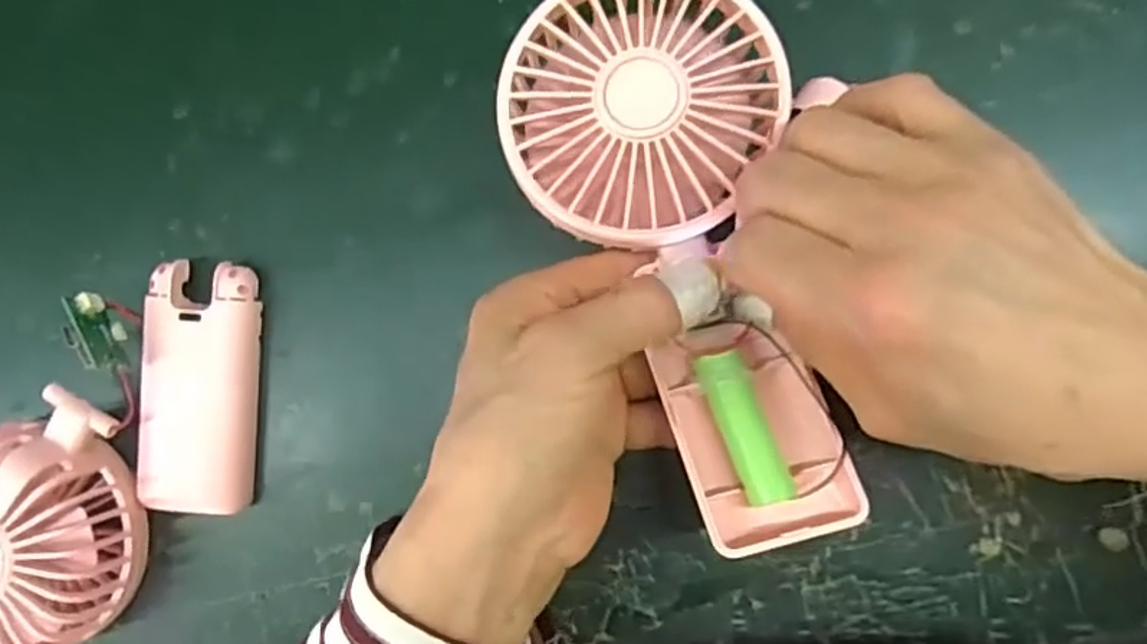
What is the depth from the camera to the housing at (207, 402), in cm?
31.3
